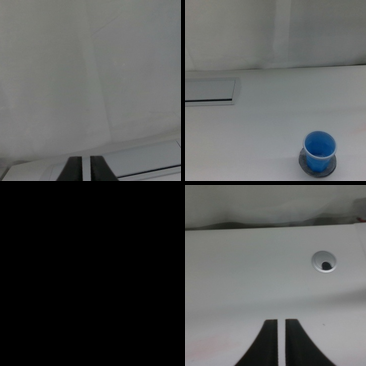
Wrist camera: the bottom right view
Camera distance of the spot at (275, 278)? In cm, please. 49.2 cm
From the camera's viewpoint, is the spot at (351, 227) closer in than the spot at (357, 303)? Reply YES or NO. NO
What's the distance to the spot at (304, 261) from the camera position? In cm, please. 51.8 cm
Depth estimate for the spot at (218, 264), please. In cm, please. 49.5 cm
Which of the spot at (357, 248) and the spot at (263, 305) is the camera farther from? the spot at (357, 248)
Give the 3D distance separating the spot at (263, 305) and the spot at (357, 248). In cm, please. 27.0 cm
